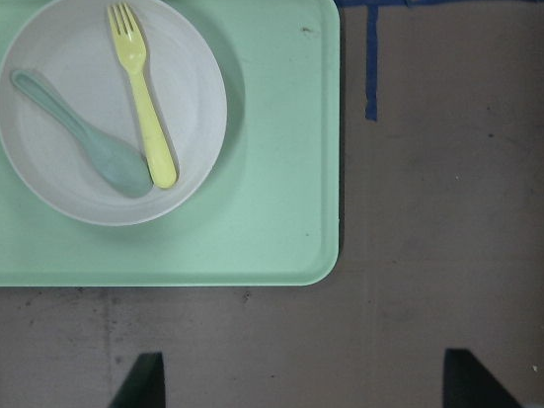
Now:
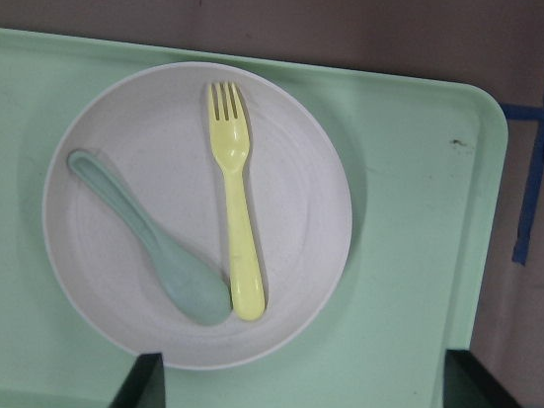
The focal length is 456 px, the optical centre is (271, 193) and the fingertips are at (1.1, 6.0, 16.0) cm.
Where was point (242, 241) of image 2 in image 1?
[150, 125]
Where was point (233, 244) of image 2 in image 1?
[143, 128]
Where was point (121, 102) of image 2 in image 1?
[44, 28]
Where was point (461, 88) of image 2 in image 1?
out of view
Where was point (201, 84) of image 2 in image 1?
[103, 7]
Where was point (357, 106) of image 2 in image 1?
[226, 10]
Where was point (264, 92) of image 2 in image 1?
[149, 7]
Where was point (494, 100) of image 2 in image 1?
out of view
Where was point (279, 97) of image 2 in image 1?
[162, 9]
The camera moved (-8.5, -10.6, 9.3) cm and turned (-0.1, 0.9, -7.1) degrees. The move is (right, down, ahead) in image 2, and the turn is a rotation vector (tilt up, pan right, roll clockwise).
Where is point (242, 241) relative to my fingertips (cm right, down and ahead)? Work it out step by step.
Match in image 1: (150, 125)
Lens distortion: small
Corrected for the turn = (150, 125) rotated by (0.1, -0.9, 7.1) degrees = (152, 109)
Shift in y = 109 - 241 = -132 px
Pixels from centre = 109 - 193 = -84 px
Depth = (focal length · move down - pixels from centre · move ahead) / shift = (456 · (-10.6) - (-84) · 9.3) / (-132) = (-4833.6 - (-781.2)) / (-132) = -4052.4 / (-132) = 30.7 cm
Right of the camera = (x - centre x) · depth / focal length = (242 - 271) · 30.7 / 456 = -2.0 cm
Down from the camera = (y - centre y) · depth / focal length = (241 - 193) · 30.7 / 456 = 3.2 cm
Offset = (right, down, depth) - fingertips = (-2.0, 3.2, 30.7) - (1.1, 6.0, 16.0) = (-3.1, -2.8, 14.7) cm
Would the fingertips close on that exact spot? no
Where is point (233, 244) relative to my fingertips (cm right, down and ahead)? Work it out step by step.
Match in image 1: (143, 128)
Lens distortion: small
Corrected for the turn = (143, 128) rotated by (0.1, -0.9, 7.1) degrees = (144, 111)
Shift in y = 111 - 244 = -133 px
Pixels from centre = 111 - 193 = -82 px
Depth = (focal length · move down - pixels from centre · move ahead) / shift = (456 · (-10.6) - (-82) · 9.3) / (-133) = (-4833.6 - (-762.6)) / (-133) = -4071 / (-133) = 30.6 cm
Right of the camera = (x - centre x) · depth / focal length = (233 - 271) · 30.6 / 456 = -2.5 cm
Down from the camera = (y - centre y) · depth / focal length = (244 - 193) · 30.6 / 456 = 3.4 cm
Offset = (right, down, depth) - fingertips = (-2.5, 3.4, 30.6) - (1.1, 6.0, 16.0) = (-3.6, -2.6, 14.6) cm
Would the fingertips close on that exact spot? no
